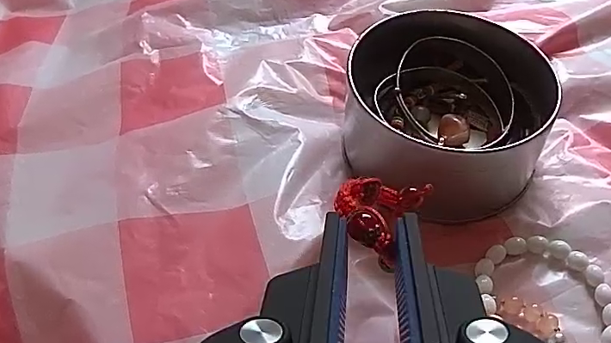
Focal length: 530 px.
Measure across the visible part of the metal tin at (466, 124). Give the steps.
Physical span ≈ 9.3 cm
Endpoints: (346, 73), (539, 155)
Span in pixels = √((539 - 346)² + (155 - 73)²) = 210 px
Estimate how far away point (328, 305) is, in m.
0.09
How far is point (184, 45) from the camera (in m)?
0.29
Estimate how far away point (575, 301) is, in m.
0.19
